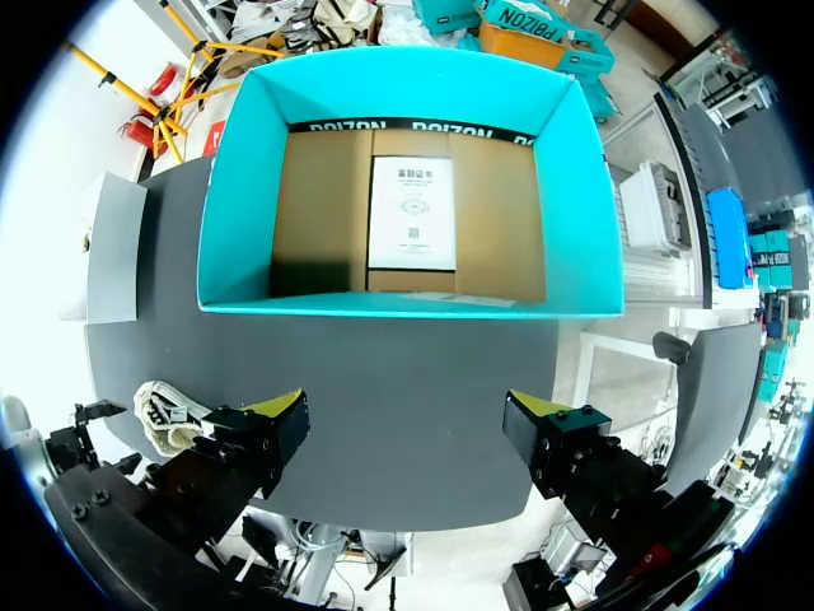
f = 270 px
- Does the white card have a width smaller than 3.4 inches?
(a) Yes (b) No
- (b)
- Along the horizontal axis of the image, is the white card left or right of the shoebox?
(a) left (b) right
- (b)
